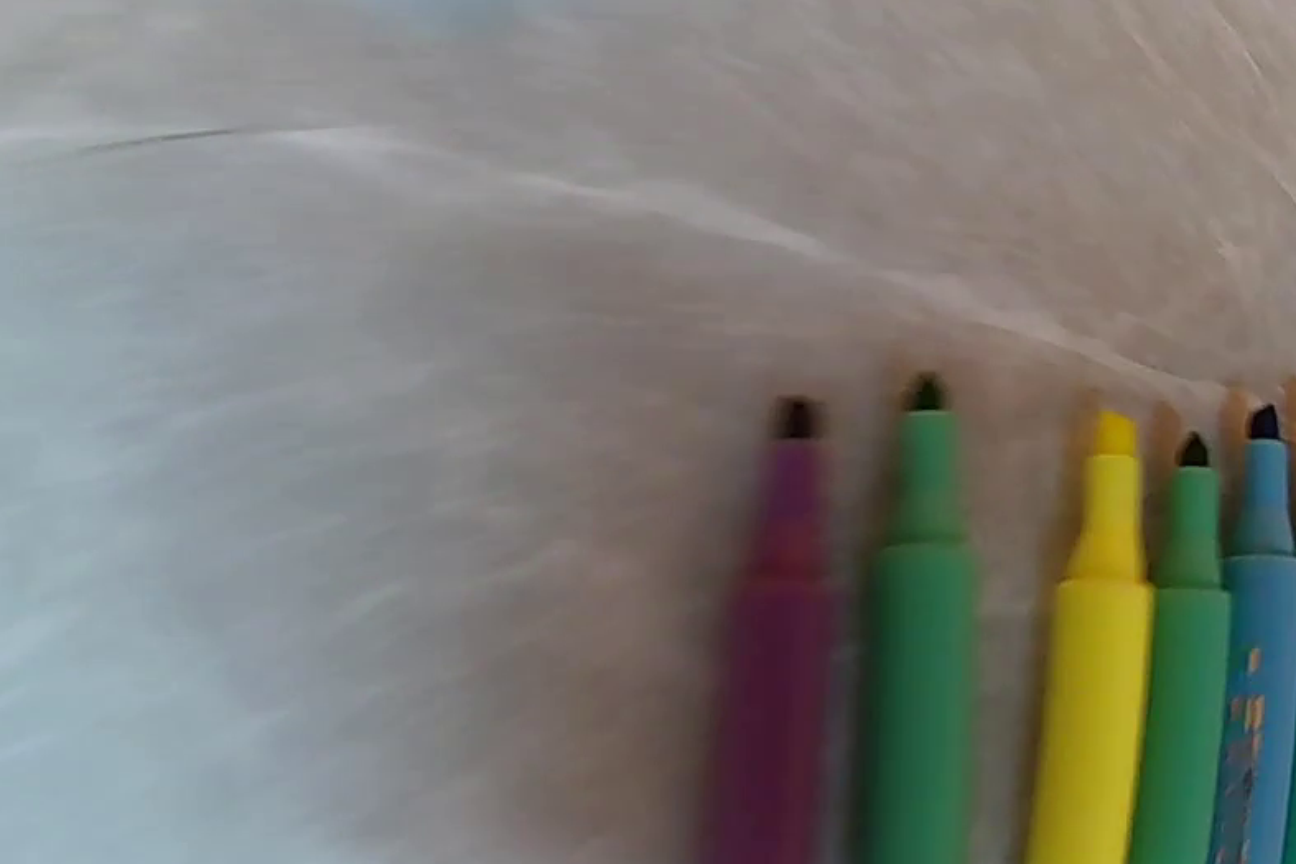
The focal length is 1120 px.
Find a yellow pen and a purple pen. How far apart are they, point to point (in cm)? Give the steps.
Yellow pen: at (1104, 596), depth ~ 14.5 cm
Purple pen: at (774, 690), depth ~ 14.4 cm
Offset across the image ~ 5.1 cm
Depth offset = 14.5 - 14.4 = 0.1 cm
Total distance = sqrt(offset across the image**2 + depth offset**2) = sqrt(5.1**2 + 0.1**2) = 5.1 cm
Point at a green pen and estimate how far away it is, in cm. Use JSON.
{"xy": [921, 596], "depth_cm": 14.5}
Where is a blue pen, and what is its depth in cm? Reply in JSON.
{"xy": [1265, 578], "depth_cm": 14.5}
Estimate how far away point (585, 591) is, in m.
0.15
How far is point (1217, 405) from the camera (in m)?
0.16
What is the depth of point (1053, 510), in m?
0.16
